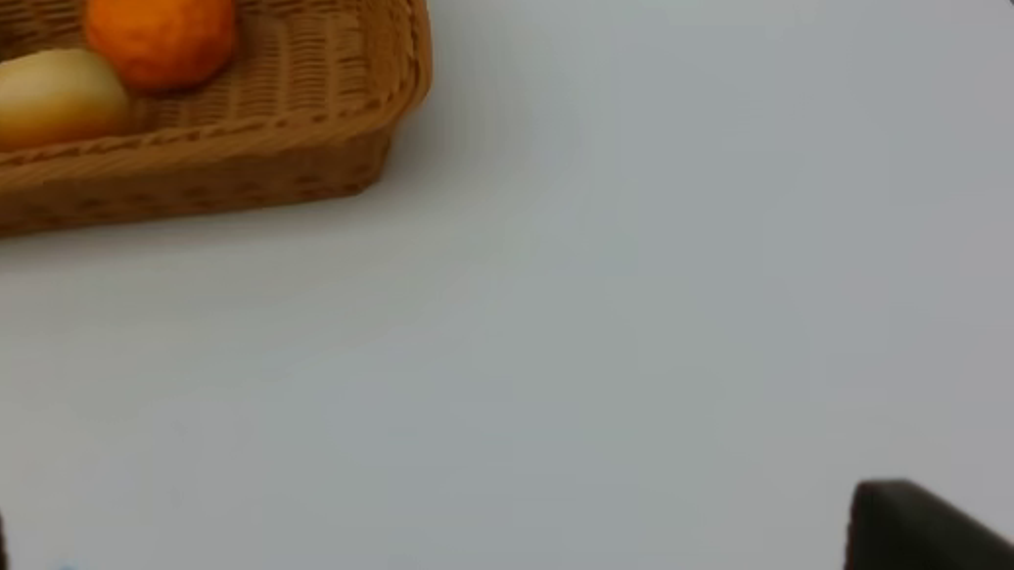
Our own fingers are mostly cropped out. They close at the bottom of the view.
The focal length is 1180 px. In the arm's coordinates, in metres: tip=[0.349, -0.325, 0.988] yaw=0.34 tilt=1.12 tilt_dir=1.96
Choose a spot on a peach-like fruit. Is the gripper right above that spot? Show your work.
Peach-like fruit: at (49, 95)
Spot straight below the gripper: below the picture
Gap right in the picture ≈ -0.166 m
Gap up in the picture ≈ 0.327 m
Picture right, in the arm's axes = (cos(yaw), sin(yaw)) = (cos(0.34), sin(0.34)) = (0.943, 0.333)
Picture up, in the arm's axes = (-sin(yaw), cos(yaw)) = (-0.333, 0.943)
Move = gap right × picture right + gap up × picture up = -0.166 × (0.943, 0.333) + 0.327 × (-0.333, 0.943) = (-0.265, 0.253) m
Goal = tip + move = (0.349, -0.325) + (-0.265, 0.253) = (0.084, -0.072) m
Distance to move = √((-0.265)² + 0.253²) = 0.366 m
Lined up (within 0.02 m)? 0.366 ≥ 0.02, so no
